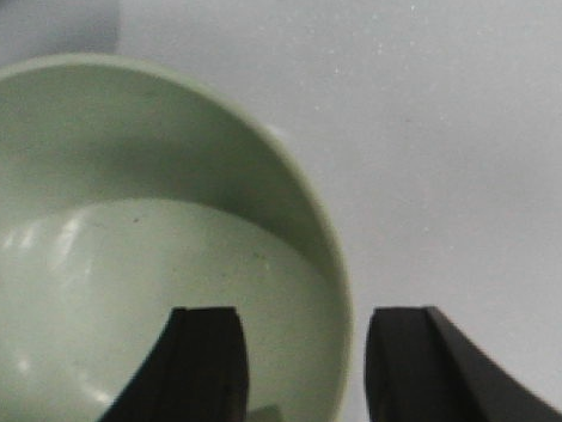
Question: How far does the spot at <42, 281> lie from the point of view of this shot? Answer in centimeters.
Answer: The spot at <42, 281> sits about 19.7 cm away.

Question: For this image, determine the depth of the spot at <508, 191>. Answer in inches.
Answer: It's about 7.3 in away.

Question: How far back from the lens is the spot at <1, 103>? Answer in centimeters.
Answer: I'd say 15.4 cm.

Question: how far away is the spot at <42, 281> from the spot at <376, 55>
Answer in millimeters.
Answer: It comes to 132 mm.

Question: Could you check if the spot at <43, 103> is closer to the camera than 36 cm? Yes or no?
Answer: yes

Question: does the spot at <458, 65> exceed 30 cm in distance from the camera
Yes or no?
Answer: no

